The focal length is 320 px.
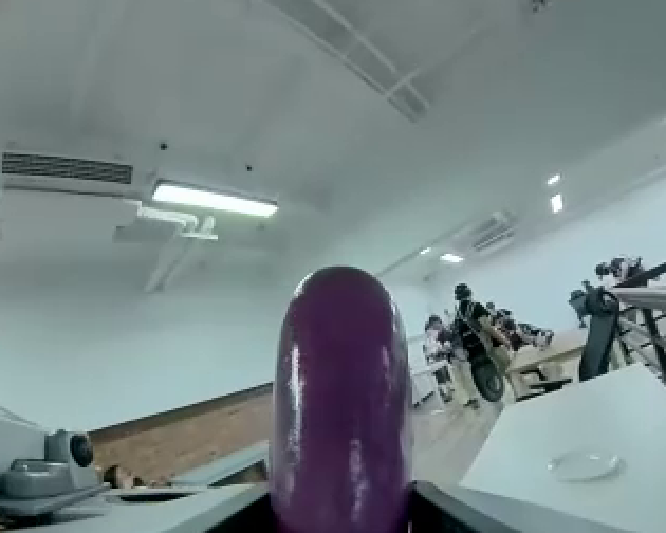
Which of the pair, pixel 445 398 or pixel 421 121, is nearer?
pixel 421 121

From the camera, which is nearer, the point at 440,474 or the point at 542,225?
the point at 440,474

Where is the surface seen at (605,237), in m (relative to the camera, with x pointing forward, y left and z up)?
(5.116, -5.260, 0.784)

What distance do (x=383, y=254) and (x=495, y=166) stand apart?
145.4 centimetres

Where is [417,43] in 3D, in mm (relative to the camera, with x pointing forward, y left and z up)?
(2452, -669, 1894)

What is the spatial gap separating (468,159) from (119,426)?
13.749 feet

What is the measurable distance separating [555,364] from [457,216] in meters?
1.687

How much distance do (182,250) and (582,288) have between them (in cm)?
683.7

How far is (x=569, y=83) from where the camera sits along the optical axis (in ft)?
7.680

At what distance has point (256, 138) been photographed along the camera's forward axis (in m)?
2.838

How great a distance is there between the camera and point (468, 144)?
9.694 feet

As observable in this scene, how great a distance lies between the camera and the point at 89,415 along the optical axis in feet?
7.603

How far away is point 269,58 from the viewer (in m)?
2.216

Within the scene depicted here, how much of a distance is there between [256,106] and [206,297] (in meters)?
2.252

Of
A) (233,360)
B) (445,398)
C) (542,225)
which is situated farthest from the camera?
(542,225)

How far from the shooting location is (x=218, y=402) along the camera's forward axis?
129.79 inches

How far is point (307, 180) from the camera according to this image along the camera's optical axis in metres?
3.607

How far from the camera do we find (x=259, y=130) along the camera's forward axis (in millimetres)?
2769

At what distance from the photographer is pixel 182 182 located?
7.545 feet

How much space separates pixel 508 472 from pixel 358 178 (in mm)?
3467

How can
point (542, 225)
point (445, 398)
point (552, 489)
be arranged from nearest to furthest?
point (552, 489) < point (445, 398) < point (542, 225)

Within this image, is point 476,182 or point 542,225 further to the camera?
point 542,225

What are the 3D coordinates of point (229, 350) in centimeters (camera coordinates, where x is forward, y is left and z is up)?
(365.9, 125.7, -97.2)
